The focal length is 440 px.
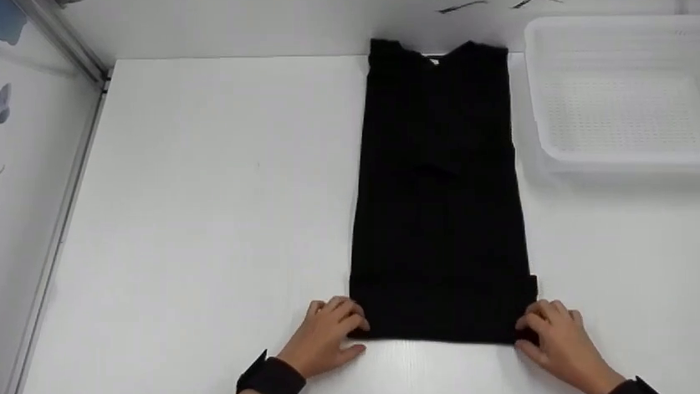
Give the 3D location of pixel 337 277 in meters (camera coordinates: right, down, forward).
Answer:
(-0.017, 0.122, 0.663)

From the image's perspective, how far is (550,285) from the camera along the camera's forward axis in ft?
2.073

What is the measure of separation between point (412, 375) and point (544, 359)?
174 mm

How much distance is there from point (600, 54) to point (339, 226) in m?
0.533

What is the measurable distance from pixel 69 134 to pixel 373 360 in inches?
27.03

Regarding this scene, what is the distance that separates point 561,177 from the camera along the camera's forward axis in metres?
0.715

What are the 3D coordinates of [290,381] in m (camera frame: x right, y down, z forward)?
(-0.070, 0.217, 0.515)

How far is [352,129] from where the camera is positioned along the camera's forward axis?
0.778 m

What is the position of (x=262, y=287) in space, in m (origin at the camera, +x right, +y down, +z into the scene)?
(-0.130, 0.136, 0.665)

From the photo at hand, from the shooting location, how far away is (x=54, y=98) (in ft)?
2.681

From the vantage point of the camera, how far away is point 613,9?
2.410 feet

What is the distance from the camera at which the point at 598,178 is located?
2.328ft

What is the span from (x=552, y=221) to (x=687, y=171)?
0.246 metres

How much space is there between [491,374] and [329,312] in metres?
0.238

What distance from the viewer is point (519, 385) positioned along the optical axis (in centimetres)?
58.1

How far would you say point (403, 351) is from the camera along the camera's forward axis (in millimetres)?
611

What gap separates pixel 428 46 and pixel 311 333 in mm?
557

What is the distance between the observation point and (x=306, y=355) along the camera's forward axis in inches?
21.30
